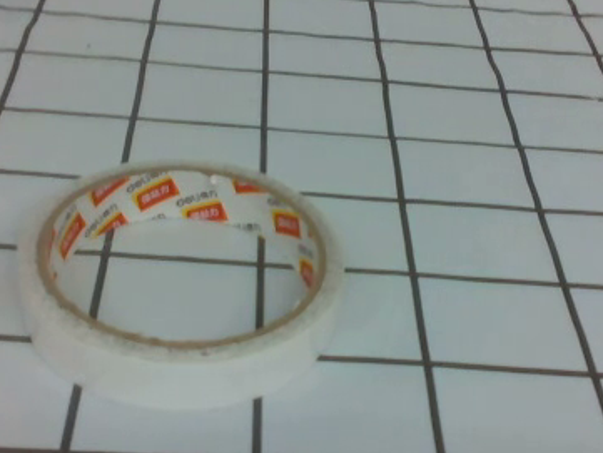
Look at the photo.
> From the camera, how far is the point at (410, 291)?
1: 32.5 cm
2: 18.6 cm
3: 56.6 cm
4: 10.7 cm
1
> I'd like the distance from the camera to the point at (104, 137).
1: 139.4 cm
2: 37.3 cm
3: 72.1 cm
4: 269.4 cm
2
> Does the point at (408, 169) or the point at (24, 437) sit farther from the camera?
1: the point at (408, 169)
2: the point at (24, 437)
1
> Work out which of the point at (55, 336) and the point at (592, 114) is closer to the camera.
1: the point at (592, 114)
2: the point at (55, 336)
2
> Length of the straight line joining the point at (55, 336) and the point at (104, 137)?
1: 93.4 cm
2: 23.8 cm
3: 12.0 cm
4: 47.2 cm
3
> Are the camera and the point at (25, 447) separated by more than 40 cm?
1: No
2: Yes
1
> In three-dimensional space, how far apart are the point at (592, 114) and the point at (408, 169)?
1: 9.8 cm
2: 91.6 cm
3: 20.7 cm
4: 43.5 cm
1
